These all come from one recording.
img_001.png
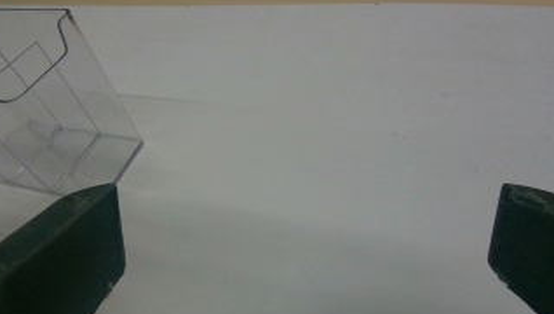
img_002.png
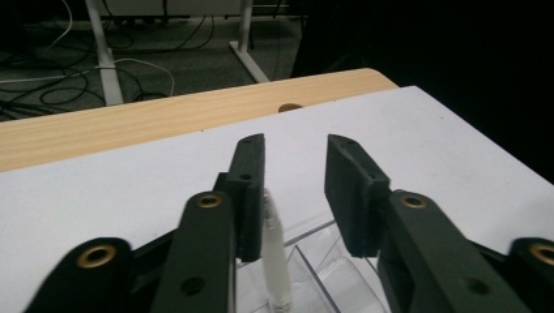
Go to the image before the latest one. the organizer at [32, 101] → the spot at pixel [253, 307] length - 5.9 inches.
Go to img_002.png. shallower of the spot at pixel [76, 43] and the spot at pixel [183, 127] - The spot at pixel [183, 127].
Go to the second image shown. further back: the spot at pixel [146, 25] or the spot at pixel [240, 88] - The spot at pixel [146, 25].
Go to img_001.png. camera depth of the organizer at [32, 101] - 7.3 inches.
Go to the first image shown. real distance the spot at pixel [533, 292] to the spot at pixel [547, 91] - 8.8 inches.
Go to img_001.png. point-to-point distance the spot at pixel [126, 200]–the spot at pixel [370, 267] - 6.1 inches.
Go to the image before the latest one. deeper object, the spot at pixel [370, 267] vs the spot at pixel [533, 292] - The spot at pixel [370, 267].
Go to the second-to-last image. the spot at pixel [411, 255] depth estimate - 7.4 inches.
